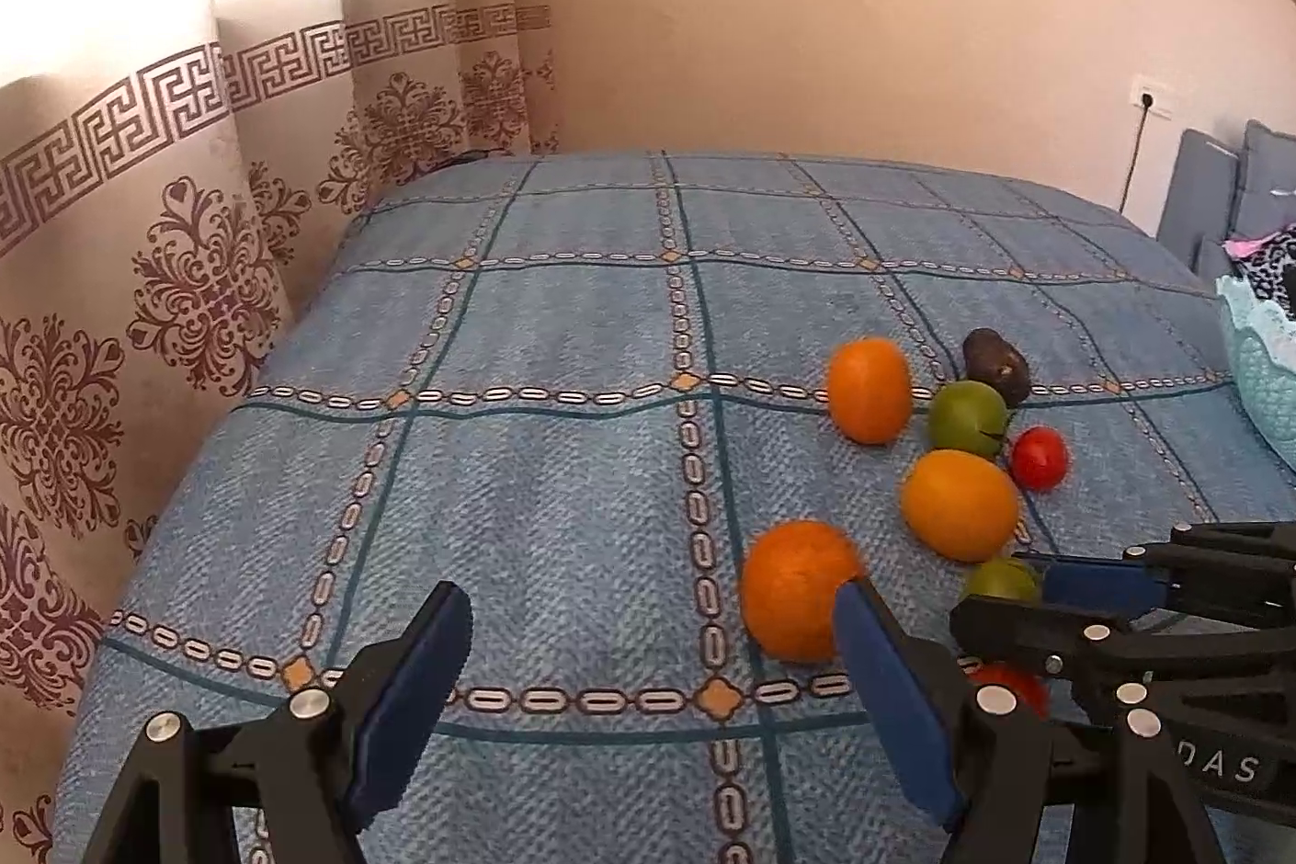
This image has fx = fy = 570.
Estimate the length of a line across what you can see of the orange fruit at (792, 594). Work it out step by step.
Actual span ≈ 3.8 cm
Edges: (770, 655), (820, 522)
Apparent span = √((820 - 770)² + (655 - 522)²) = 142 px
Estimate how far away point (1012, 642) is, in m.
0.121
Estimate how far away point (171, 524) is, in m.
0.167
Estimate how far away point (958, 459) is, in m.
0.173
